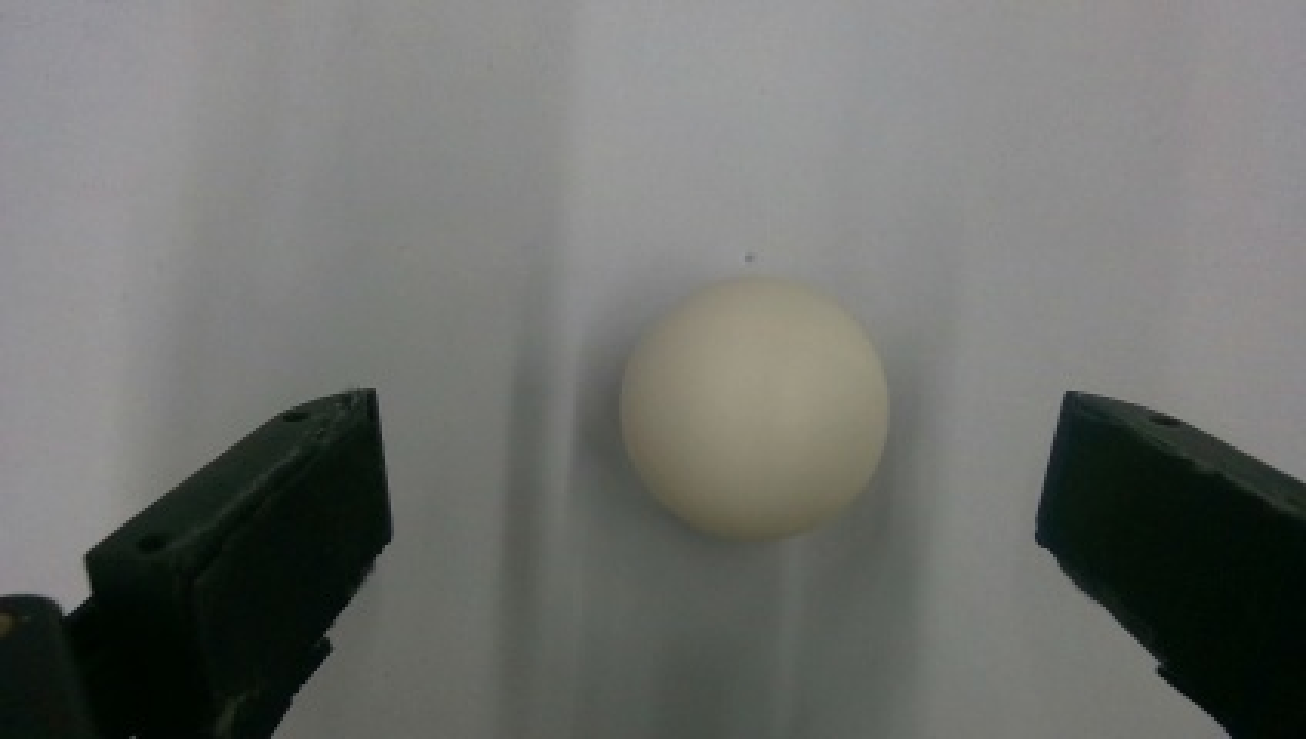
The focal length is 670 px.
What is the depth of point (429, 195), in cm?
13.1
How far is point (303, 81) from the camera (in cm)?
13.2
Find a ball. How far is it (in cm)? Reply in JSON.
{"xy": [756, 407], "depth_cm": 8.8}
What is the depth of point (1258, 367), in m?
0.12
